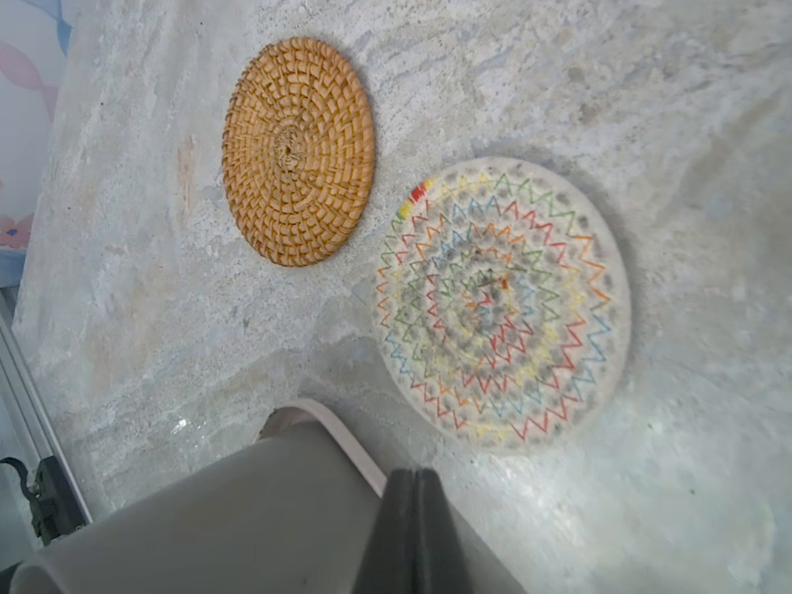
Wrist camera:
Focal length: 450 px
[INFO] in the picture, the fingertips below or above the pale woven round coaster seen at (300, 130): below
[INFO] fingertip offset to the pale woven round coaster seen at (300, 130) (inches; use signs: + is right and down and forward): (-2.1, -1.2, +6.4)
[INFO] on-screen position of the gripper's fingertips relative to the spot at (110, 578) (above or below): above
